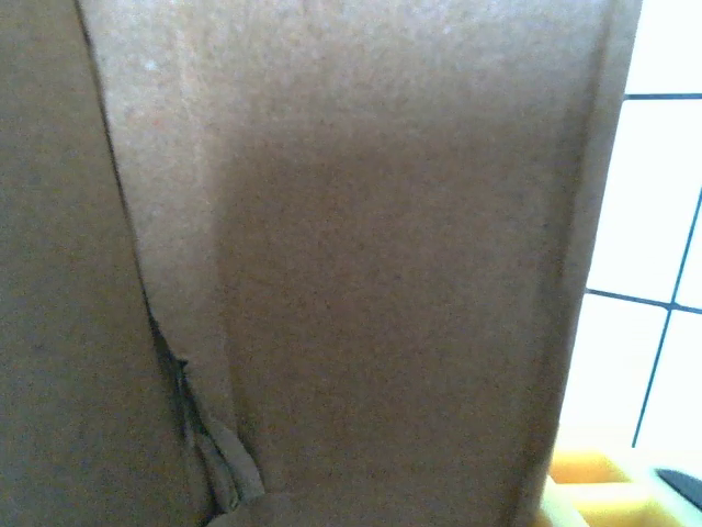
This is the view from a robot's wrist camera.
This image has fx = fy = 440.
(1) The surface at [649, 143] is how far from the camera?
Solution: 20.7 cm
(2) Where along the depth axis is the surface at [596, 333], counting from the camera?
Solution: 23.9 cm
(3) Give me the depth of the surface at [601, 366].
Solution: 24.2 cm
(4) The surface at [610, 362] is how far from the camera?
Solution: 23.9 cm
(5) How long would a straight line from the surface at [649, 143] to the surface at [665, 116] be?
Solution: 1.3 cm
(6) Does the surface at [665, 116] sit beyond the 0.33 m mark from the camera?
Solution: No
